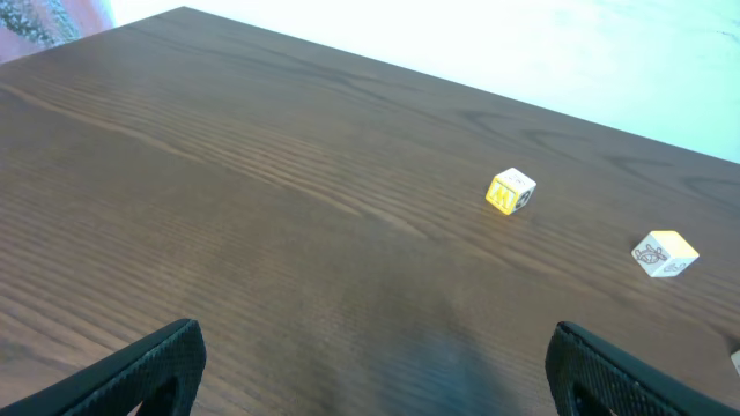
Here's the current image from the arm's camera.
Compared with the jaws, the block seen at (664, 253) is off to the right.
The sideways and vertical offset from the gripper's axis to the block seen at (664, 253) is 25.1 cm right and 10.3 cm down.
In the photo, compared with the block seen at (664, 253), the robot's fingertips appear lower.
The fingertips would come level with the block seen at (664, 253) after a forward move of 20.0 cm.
